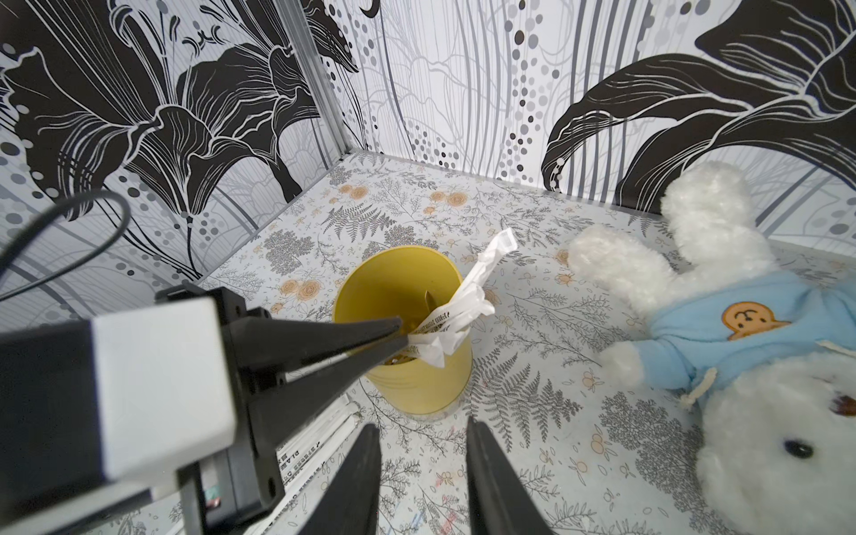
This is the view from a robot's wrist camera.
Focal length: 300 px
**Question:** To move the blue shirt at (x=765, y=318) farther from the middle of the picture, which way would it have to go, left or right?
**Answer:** Right.

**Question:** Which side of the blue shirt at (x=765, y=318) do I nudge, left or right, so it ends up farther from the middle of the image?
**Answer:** Left.

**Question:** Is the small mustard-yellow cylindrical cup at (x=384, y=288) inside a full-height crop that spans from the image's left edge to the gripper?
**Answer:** Yes.

